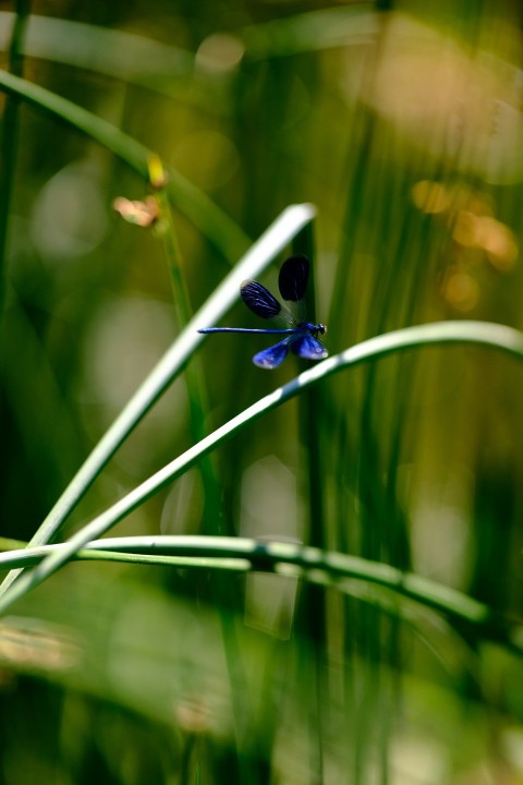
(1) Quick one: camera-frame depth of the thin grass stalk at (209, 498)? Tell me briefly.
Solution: Maybe 43cm.
